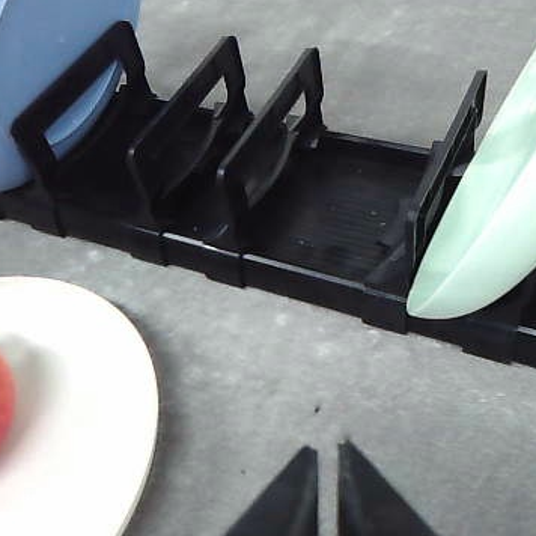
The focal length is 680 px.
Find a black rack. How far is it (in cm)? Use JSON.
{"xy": [274, 202], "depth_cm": 38.1}
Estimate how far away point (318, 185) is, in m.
0.395
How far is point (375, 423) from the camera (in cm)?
30.5
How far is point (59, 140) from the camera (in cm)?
38.9
